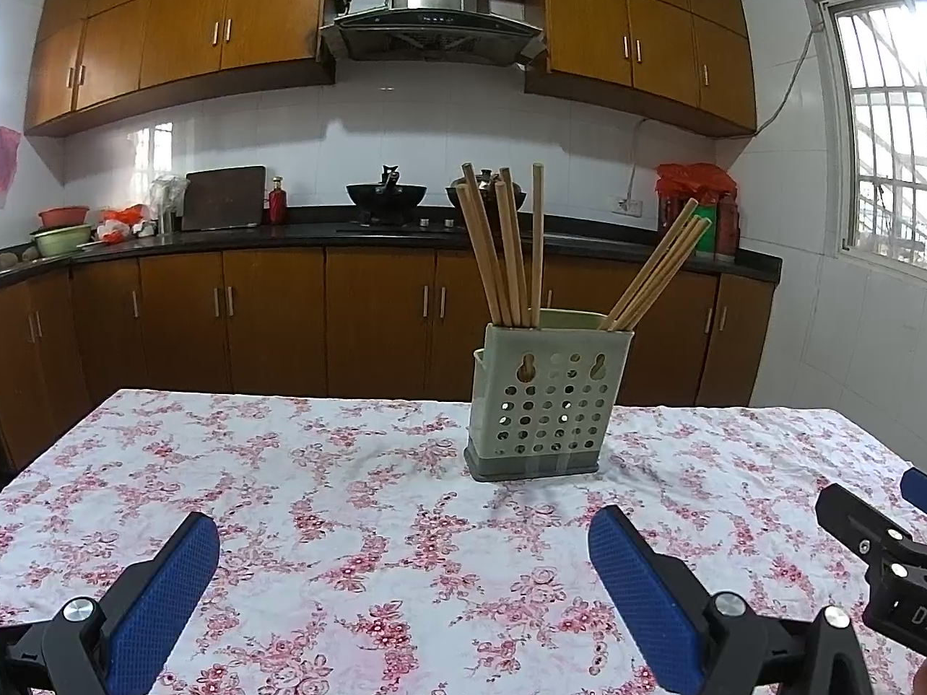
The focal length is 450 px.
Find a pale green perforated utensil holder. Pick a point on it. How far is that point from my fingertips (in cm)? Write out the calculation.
Where the fingertips would meet: pixel (403, 501), depth: about 13.1 cm
Pale green perforated utensil holder: pixel (543, 387), depth: about 36.0 cm
Ahead = object depth - fingertip depth = 36.0 - 13.1 = 22.9 cm
Right of the fingertips: about 11.7 cm
Down from the fingertips: about -3.3 cm
Total distance = sqrt(ahead^2 + right^2 + down^2) = sqrt(22.9^2 + 11.7^2 + (-3.3)^2) = 25.9 cm
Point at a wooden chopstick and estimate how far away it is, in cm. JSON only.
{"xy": [536, 266], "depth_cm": 30.4}
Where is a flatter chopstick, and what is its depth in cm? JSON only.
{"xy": [479, 243], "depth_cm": 28.8}
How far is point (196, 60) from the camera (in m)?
1.333
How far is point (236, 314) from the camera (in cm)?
154.4
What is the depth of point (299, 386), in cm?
165.2
